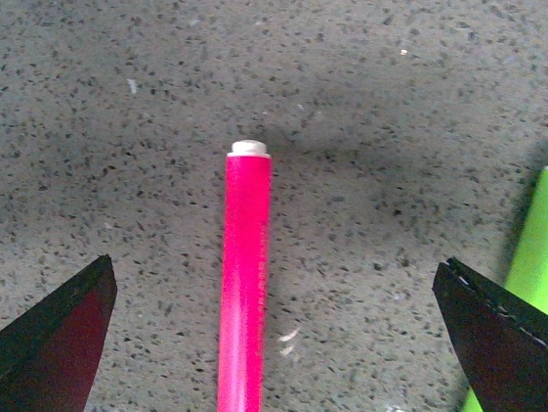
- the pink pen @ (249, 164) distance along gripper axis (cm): 4.1
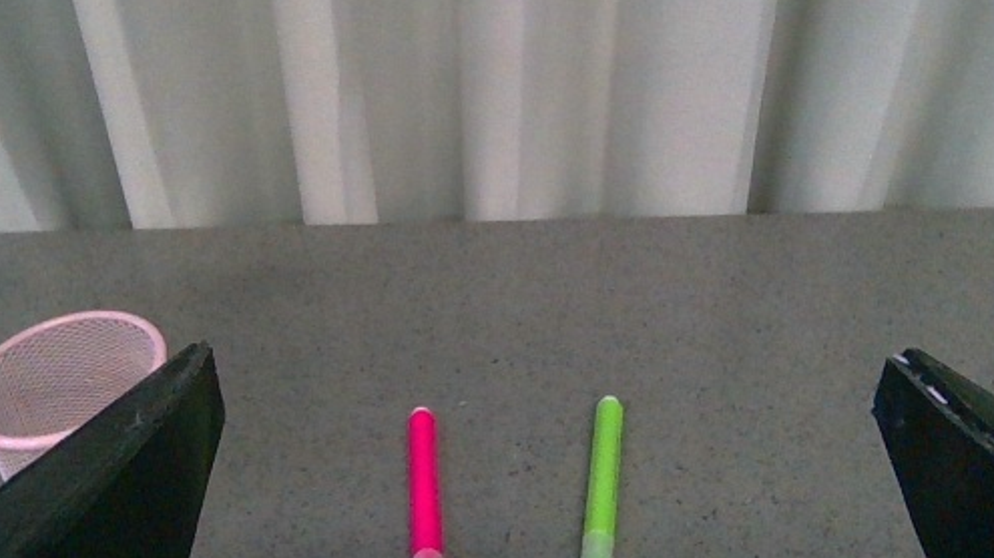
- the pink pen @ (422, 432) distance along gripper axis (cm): 25.3
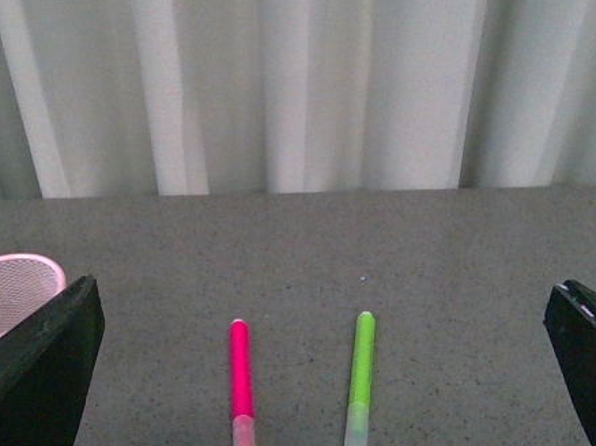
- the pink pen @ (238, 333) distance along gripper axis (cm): 25.5
